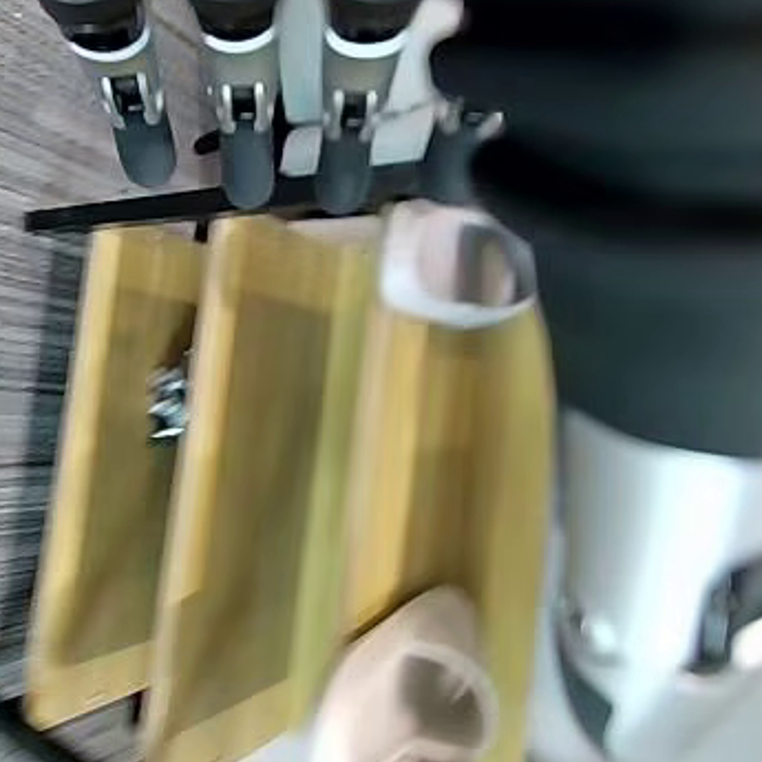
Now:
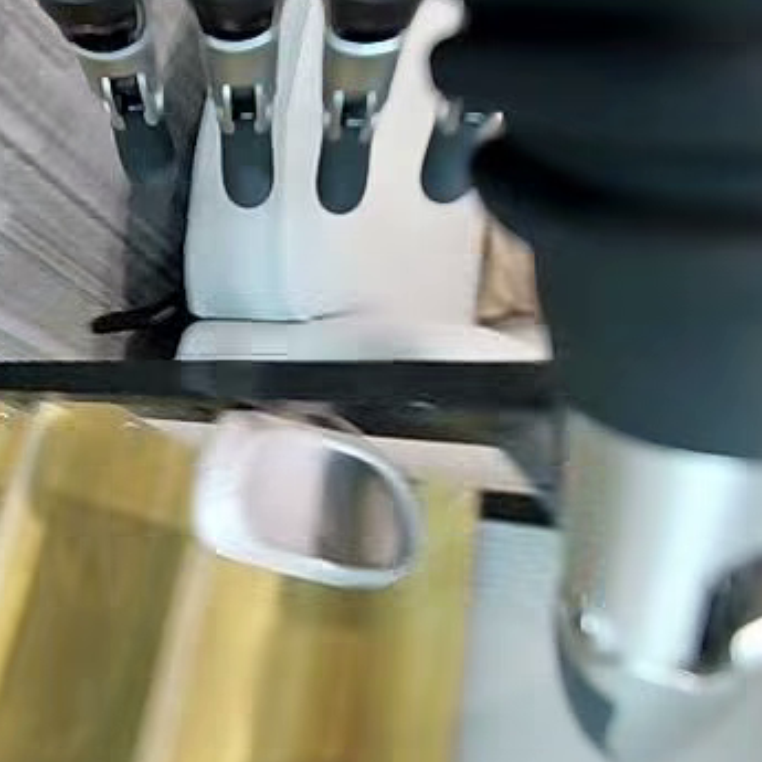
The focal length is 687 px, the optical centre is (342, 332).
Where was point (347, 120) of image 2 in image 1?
on the gripper
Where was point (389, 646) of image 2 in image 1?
[497, 376]
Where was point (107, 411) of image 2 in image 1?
[262, 223]
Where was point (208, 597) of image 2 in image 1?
[387, 339]
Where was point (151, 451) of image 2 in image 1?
[294, 254]
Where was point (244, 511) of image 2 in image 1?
[416, 275]
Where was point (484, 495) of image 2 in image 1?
hidden
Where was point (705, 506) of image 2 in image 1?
on the gripper
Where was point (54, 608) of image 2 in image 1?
[251, 372]
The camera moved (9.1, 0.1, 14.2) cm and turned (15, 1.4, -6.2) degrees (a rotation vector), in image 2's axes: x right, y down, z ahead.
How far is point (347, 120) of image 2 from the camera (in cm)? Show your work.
Same point in image 1: it moves with the camera, so can't triangulate
Depth by eye ≈ 15.7 cm
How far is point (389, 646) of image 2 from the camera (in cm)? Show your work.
Same point in image 1: (497, 376)
Lens distortion: small
Corrected for the turn = (497, 376) rotated by (-15, -1.4, 6.2) degrees = (472, 580)
Disparity in x = 472 − 389 = 83 px
Pixels from centre = 472 − 342 = 130 px
Depth = (focal length × move right − pixels from centre × move ahead) ÷ disparity = (687 × 9.1 − 130 × 14.2) ÷ 83 = (6251.7 − 1846) ÷ 83 = 4405.7 ÷ 83 = 53.1 cm
